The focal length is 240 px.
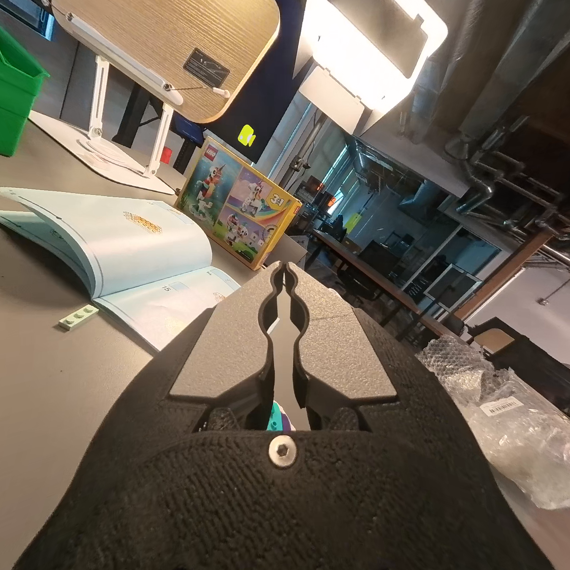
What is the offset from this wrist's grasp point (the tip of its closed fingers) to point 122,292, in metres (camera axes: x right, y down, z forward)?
(-0.139, 0.020, 0.052)

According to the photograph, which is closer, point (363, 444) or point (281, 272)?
point (363, 444)

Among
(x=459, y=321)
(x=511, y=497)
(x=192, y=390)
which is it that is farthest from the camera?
(x=459, y=321)

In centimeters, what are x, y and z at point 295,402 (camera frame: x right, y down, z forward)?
(1.0, 11.0, 22.3)

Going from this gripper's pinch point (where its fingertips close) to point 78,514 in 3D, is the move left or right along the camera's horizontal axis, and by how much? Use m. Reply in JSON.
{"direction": "left", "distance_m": 0.038}

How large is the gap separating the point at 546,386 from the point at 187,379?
225.3 centimetres

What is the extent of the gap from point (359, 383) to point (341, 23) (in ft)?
1.788

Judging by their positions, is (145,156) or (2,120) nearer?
(2,120)

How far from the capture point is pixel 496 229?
15.966 feet

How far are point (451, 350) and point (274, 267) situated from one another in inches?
20.99

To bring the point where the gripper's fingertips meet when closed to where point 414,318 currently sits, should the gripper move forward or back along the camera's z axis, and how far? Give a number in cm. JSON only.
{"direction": "forward", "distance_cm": 185.1}

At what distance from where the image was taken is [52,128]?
0.412 metres

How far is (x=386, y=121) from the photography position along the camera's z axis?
4.447 meters

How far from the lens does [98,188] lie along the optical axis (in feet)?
1.110

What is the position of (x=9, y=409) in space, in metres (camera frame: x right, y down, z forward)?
(-0.128, 0.058, 0.111)

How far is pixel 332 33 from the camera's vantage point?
42.2cm

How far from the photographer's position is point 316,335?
0.273ft

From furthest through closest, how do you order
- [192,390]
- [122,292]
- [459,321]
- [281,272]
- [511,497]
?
[459,321], [511,497], [122,292], [281,272], [192,390]

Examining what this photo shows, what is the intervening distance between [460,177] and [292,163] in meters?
4.826

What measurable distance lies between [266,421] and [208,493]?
148mm

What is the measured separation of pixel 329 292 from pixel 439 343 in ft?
1.714

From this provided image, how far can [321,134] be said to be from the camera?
4.824 metres

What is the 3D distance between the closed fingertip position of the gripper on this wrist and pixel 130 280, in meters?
0.147

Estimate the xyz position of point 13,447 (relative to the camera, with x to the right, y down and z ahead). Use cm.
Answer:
(-11.6, 7.0, 10.2)

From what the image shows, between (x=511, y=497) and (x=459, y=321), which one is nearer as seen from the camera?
(x=511, y=497)

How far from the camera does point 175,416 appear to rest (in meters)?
0.060

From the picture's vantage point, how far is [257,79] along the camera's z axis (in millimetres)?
1668
